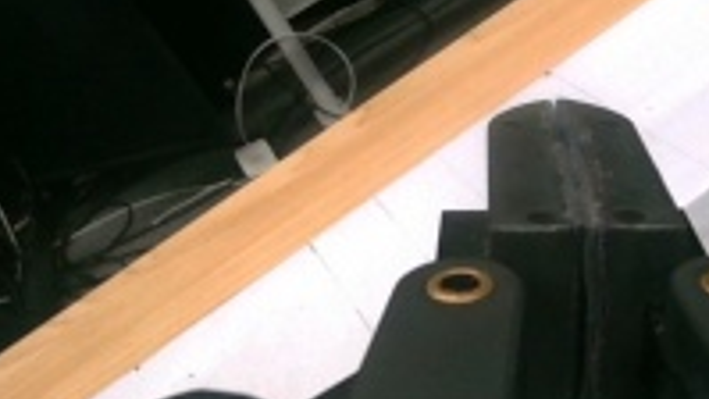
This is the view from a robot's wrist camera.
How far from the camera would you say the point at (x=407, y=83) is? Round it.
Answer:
16 in.
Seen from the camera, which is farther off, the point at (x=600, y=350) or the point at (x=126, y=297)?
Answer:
The point at (x=126, y=297).
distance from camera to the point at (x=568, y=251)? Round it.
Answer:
3 in.
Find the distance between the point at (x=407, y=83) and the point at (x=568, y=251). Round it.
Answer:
13 in.
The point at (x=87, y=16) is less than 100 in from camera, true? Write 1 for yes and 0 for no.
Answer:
1
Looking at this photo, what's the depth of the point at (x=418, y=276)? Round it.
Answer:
3 in.
